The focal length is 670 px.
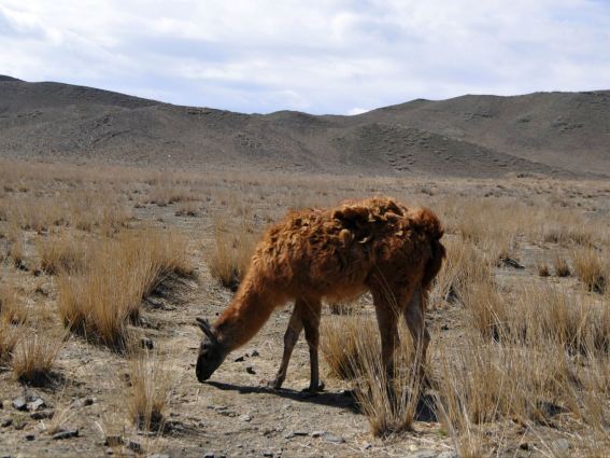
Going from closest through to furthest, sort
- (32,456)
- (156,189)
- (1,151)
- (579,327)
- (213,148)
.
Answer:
1. (32,456)
2. (579,327)
3. (156,189)
4. (1,151)
5. (213,148)

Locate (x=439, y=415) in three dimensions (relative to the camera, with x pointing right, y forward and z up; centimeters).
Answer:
(104, 525, -144)

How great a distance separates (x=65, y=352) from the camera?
6785 mm

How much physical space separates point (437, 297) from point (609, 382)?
14.3 ft

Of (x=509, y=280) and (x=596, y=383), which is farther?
(x=509, y=280)

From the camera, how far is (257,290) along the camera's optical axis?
248 inches

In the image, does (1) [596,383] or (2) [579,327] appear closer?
(1) [596,383]

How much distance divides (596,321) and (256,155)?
2798 inches

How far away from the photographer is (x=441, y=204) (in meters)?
24.5

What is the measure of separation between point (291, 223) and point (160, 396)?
2.06 meters

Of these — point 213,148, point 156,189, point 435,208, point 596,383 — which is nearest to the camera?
point 596,383

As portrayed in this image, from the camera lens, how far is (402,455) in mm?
4834

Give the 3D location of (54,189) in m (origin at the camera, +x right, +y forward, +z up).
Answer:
(-9.95, 26.59, 1.58)

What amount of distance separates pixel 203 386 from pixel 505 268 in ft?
25.1

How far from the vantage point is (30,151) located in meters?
66.3

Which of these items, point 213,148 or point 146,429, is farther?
point 213,148

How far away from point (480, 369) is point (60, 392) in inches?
137

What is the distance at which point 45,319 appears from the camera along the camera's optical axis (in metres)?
7.61

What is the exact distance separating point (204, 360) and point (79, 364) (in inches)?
49.6

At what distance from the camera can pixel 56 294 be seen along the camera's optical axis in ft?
29.2

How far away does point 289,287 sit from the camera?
20.3 ft

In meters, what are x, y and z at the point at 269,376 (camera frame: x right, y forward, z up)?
(-0.36, 6.86, -1.50)

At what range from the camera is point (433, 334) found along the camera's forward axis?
804cm
